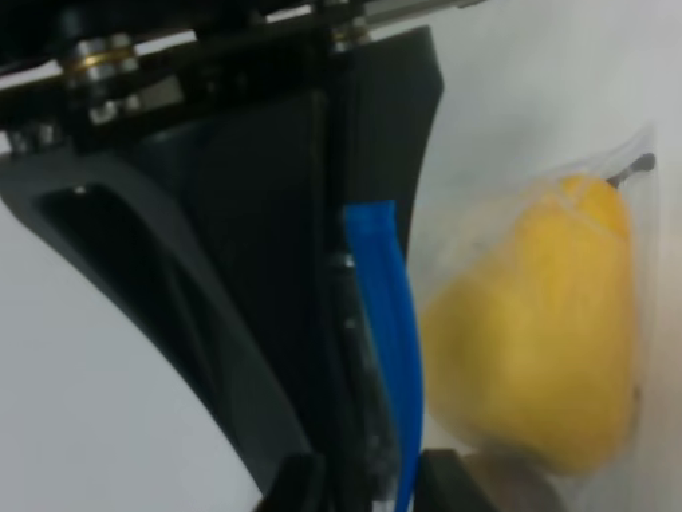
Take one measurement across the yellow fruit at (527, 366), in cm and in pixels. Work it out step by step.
Physical span ≈ 6.9 cm
Endpoints: (527, 208), (527, 452)
Apparent span = 452 − 208 = 244 px
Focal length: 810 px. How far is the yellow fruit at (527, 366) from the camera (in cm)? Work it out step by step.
Distance from the camera = focal length × physical span ÷ apparent span = 810 × 6.9 ÷ 244 = 22.9 cm
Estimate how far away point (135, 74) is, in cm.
9.7
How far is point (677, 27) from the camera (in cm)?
26.1
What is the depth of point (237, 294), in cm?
10.9
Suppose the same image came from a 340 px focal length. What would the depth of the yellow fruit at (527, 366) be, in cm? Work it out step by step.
Distance from the camera = focal length × physical span ÷ apparent span = 340 × 6.9 ÷ 244 = 9.6 cm
